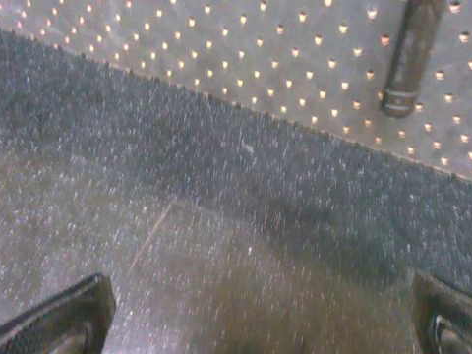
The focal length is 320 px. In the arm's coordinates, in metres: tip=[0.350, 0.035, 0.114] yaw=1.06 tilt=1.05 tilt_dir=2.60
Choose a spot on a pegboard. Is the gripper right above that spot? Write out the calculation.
Pegboard: pixel (288, 58)
Spot straight below the gripper: (251, 326)
Error right in the image ≈ 0.017 m
Error up in the image ≈ 0.164 m
Image right, in the arm's axes = (cos(yaw), sin(yaw)) = (cos(1.06), sin(1.06)) = (0.489, 0.872)
Image up, in the arm's axes = (-sin(yaw), cos(yaw)) = (-0.872, 0.489)
Move = error right × image right + error up × image up = 0.017 × (0.489, 0.872) + 0.164 × (-0.872, 0.489) = (-0.135, 0.095) m
Target = tip + move = (0.350, 0.035) + (-0.135, 0.095) = (0.215, 0.130) m
Distance to move = √((-0.135)² + 0.095²) = 0.165 m
Lined up (within 0.02 m)? 0.165 ≥ 0.02, so no
